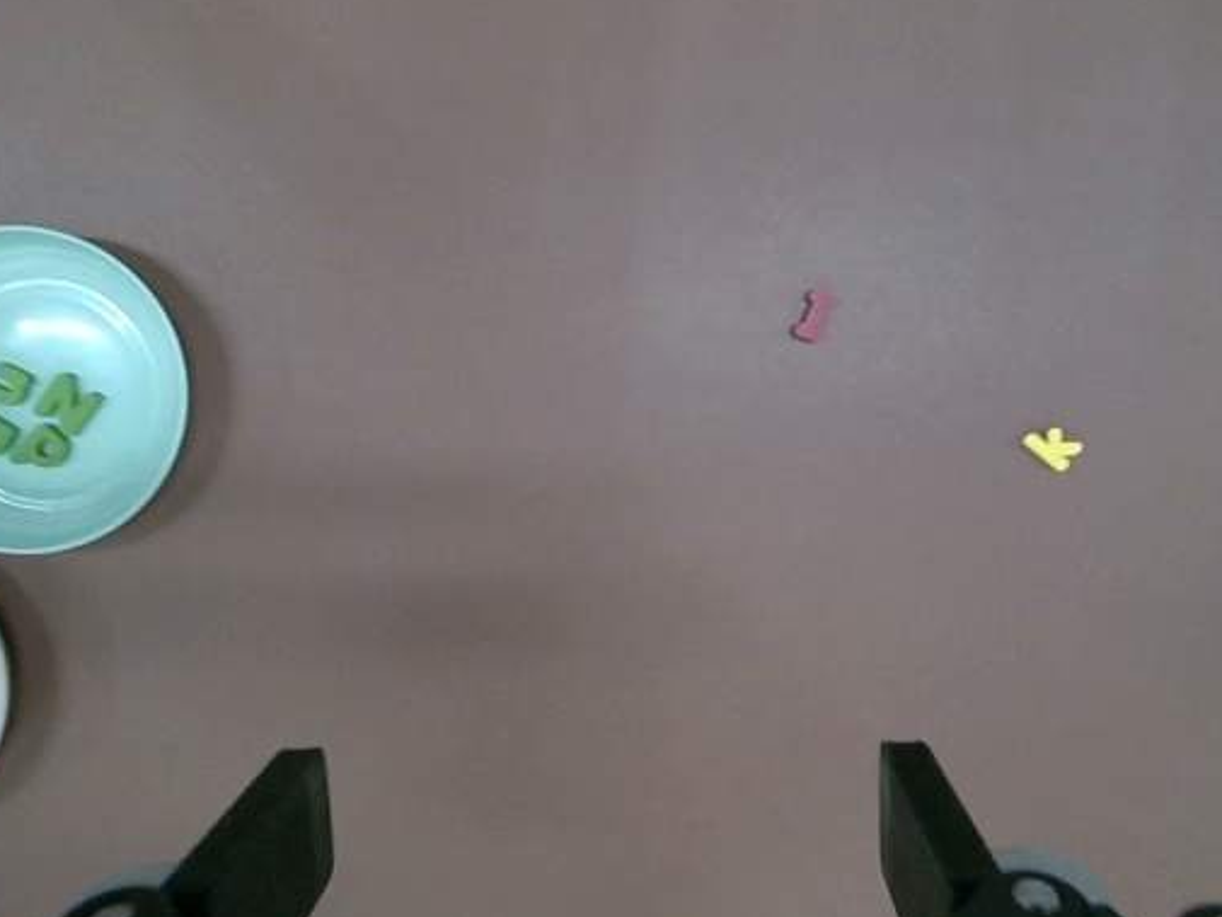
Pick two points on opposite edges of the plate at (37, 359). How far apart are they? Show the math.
Actual size ≈ 19.8 cm
Edge pixels: (38, 228), (38, 552)
Apparent size = 552 − 228 = 324 px
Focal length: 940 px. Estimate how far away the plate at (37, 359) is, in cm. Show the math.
Distance from the camera = focal length × actual size / apparent size = 940 × 19.8 / 324 = 57.4 cm
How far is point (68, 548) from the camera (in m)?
0.565
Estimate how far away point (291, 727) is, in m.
0.603
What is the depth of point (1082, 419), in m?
0.607
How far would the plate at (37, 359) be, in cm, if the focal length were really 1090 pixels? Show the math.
Distance from the camera = focal length × actual size / apparent size = 1090 × 19.8 / 324 = 66.6 cm
